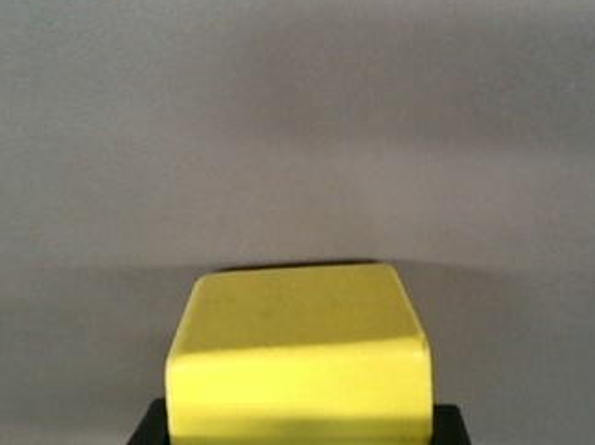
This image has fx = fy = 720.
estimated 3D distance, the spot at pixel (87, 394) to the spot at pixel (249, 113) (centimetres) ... 9.1
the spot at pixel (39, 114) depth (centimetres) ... 17.3
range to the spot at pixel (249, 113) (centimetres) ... 17.1
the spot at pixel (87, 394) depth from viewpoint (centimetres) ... 20.1
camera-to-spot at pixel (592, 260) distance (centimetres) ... 18.2
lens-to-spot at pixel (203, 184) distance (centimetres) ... 17.8
